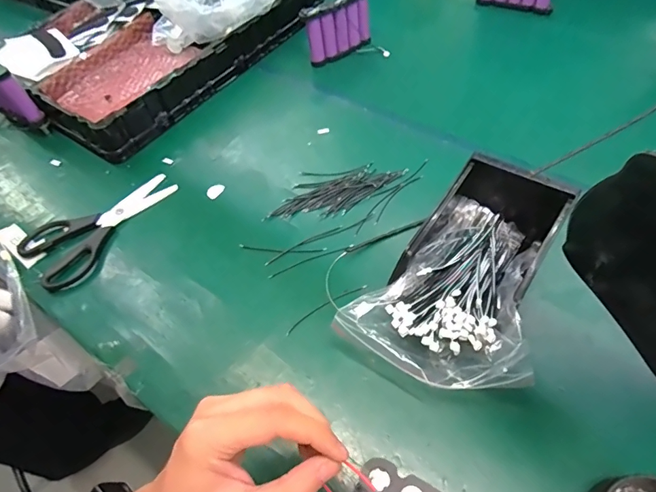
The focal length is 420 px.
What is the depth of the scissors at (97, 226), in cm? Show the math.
Edge pixels: (44, 288), (175, 184)
Physical span across the view ≈ 20.4 cm
Span in pixels = √((175 − 44)² + (288 − 184)²) = 167 px
Depth = focal length × physical span ÷ span in pixels = 420 × 20.4 ÷ 167 = 51.3 cm
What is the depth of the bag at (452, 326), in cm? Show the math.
Edge pixels: (332, 325), (521, 325)
Physical span across the view ≈ 17.5 cm
Span in pixels = 521 − 332 = 189 px
Depth = focal length × physical span ÷ span in pixels = 420 × 17.5 ÷ 189 = 38.9 cm
